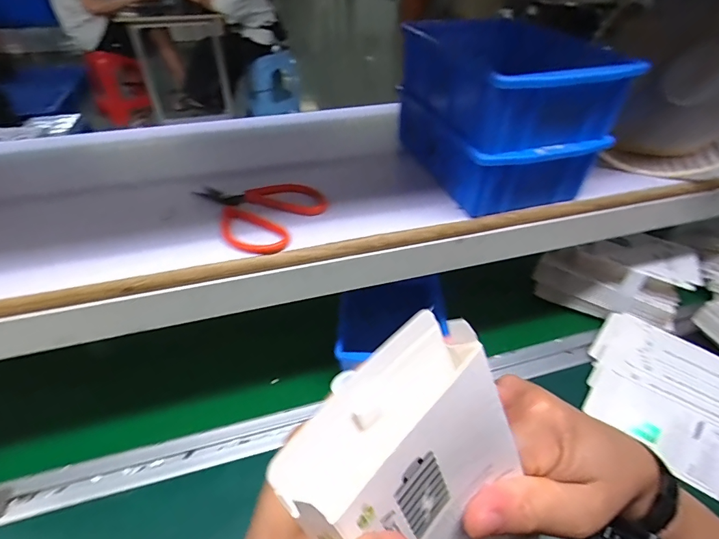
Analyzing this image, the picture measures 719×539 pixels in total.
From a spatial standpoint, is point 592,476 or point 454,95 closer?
point 592,476

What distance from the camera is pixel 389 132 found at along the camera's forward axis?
50.3 centimetres

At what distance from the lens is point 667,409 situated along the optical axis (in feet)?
1.49

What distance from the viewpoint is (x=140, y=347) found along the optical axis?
20.57 inches

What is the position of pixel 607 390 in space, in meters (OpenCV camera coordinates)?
(0.292, 0.143, 0.482)

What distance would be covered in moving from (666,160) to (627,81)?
0.20 meters

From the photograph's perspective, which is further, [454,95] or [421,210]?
[421,210]

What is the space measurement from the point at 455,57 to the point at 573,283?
0.37m

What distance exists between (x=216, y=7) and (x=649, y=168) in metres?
2.41

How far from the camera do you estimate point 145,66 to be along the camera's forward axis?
2310 millimetres

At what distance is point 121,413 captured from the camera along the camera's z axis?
0.51m

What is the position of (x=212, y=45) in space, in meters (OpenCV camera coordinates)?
(-0.837, -1.279, 2.339)

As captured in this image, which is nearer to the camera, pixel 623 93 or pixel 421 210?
pixel 623 93

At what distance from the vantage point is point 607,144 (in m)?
0.36

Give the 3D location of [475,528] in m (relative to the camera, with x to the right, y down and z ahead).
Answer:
(0.046, 0.104, 0.164)

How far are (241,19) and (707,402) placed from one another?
8.399ft

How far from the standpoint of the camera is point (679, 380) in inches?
18.52

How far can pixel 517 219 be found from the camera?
37.9 centimetres

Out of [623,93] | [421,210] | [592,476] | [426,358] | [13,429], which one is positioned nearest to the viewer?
[426,358]

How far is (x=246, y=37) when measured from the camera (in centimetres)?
237.1

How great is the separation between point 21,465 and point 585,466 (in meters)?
0.55

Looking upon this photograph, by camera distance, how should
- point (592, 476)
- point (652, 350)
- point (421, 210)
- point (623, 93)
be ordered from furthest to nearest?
point (652, 350)
point (421, 210)
point (623, 93)
point (592, 476)

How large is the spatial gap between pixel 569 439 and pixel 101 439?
1.731ft
